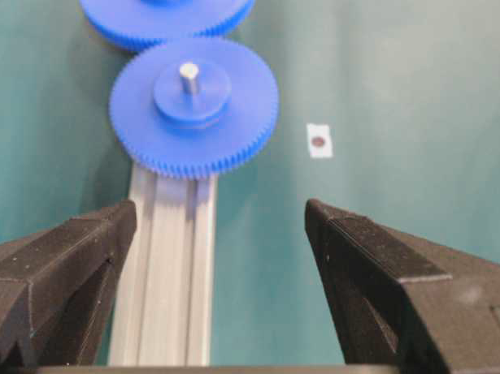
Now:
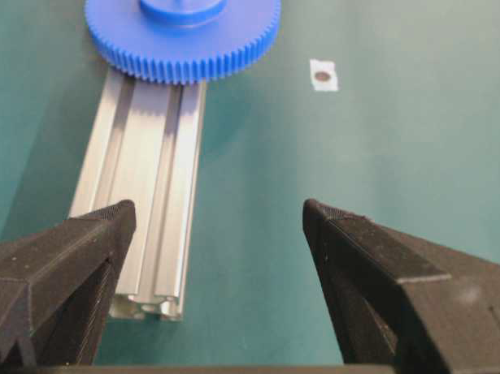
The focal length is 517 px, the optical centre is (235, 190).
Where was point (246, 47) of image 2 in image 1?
[249, 145]
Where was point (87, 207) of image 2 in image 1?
[129, 295]
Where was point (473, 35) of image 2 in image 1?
[456, 86]
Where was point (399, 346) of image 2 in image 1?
on the gripper
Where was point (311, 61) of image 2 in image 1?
[308, 125]
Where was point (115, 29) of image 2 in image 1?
[138, 132]
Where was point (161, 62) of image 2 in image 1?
[178, 165]
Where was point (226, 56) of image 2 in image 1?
[233, 155]
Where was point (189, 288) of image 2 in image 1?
[213, 352]
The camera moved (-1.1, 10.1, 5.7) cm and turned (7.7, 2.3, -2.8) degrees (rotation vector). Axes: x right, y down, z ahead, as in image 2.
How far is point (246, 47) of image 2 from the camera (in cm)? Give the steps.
Same point in image 1: (249, 145)
Lens distortion: small
With the camera's turn undone = (249, 145) rotated by (-7.7, -2.3, 2.8) degrees = (229, 215)
Shift in y = 215 - 47 = 168 px
Pixels from centre = 215 - 190 = 25 px
Depth = (focal length * move down - pixels from centre * move ahead) / shift = (517 * 10.1 - 25 * 5.7) / 168 = (5221.7 - 142.5) / 168 = 5079.2 / 168 = 30.2 cm
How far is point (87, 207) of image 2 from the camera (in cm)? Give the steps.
Same point in image 1: (129, 295)
Lens distortion: small
With the camera's turn undone = (129, 295) rotated by (-7.7, -2.3, 2.8) degrees = (96, 365)
Shift in y = 365 - 207 = 158 px
Pixels from centre = 365 - 190 = 175 px
Depth = (focal length * move down - pixels from centre * move ahead) / shift = (517 * 10.1 - 175 * 5.7) / 158 = (5221.7 - 997.5) / 158 = 4224.2 / 158 = 26.7 cm
